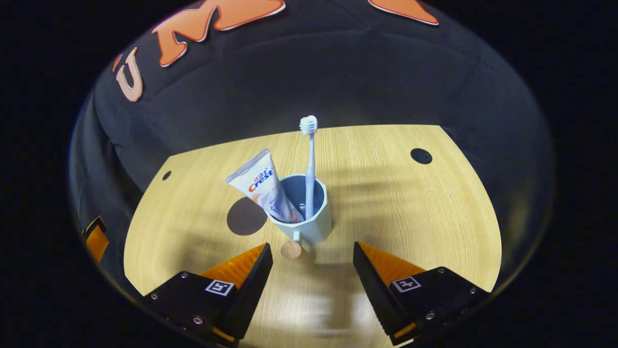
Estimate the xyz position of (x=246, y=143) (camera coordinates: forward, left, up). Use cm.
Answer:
(48.0, 19.5, 10.9)

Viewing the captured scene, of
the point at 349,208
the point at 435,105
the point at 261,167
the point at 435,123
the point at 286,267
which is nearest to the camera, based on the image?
the point at 261,167

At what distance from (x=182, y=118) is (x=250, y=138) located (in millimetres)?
267

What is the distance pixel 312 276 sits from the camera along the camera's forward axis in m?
0.194

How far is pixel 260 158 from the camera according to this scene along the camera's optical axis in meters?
0.150

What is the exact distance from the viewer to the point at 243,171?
14.1 centimetres

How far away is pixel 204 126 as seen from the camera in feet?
1.447

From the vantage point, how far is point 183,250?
0.827 ft

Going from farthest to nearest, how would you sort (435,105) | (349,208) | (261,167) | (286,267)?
1. (435,105)
2. (349,208)
3. (286,267)
4. (261,167)

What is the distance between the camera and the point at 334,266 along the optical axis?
20.0cm

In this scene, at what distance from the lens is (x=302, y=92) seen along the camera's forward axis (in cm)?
33.7

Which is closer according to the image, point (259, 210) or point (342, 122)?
point (259, 210)

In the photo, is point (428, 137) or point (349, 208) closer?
point (349, 208)

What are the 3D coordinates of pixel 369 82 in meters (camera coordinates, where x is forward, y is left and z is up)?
(0.291, -0.133, 0.229)

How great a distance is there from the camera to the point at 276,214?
0.180 m

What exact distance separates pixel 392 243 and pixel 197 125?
0.621 meters

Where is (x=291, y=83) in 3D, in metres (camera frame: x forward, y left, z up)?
(0.313, 0.037, 0.230)

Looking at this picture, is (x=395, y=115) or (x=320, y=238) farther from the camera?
(x=395, y=115)

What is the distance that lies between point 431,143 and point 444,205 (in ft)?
0.637

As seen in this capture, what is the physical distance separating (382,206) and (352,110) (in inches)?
10.65

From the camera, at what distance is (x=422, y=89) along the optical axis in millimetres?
270

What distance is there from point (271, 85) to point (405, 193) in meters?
0.377

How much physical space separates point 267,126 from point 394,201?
0.390 metres
